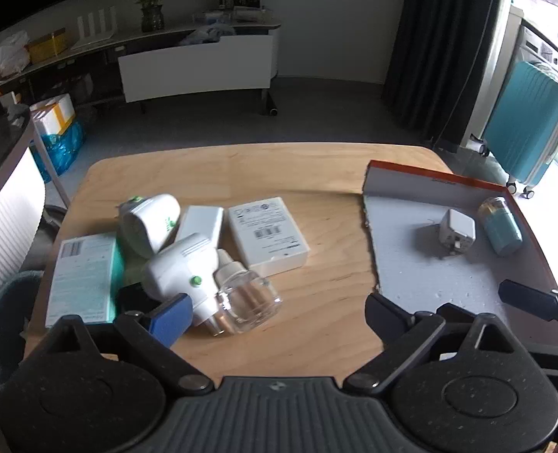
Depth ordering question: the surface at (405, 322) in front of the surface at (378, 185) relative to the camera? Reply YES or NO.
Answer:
YES
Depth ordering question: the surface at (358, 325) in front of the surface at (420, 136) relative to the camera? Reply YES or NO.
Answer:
YES
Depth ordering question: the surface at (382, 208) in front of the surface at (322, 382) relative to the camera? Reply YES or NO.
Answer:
NO
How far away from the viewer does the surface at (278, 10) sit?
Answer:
114.4 cm
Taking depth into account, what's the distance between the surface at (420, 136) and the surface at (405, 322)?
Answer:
137.3 cm
